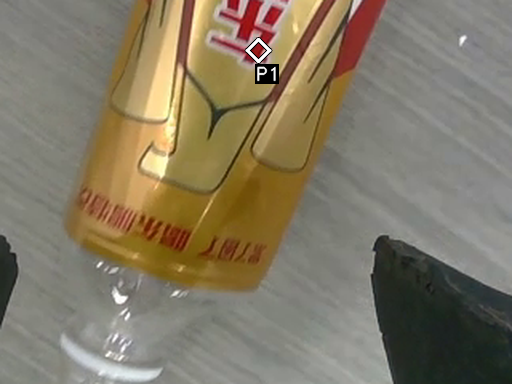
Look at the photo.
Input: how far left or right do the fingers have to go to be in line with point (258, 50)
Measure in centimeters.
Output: 1.6 right
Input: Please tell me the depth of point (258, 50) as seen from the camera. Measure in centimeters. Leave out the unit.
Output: 14.1
